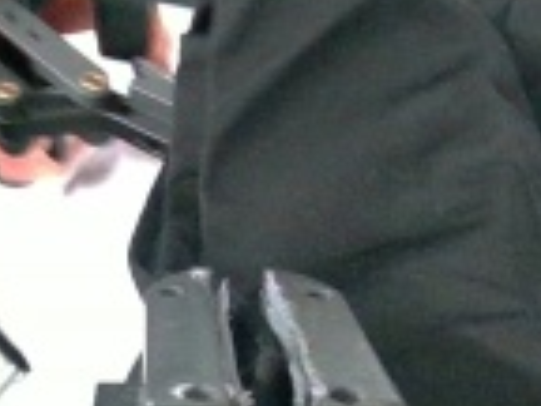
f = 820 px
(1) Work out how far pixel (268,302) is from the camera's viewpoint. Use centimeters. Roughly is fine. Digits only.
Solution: 11
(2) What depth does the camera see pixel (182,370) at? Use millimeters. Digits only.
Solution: 84
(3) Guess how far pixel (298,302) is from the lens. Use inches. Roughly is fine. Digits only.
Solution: 4
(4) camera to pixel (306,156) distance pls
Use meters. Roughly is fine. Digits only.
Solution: 0.15
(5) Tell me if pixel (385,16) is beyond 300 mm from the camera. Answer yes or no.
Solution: No.
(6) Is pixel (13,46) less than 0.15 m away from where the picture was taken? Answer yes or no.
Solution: No.
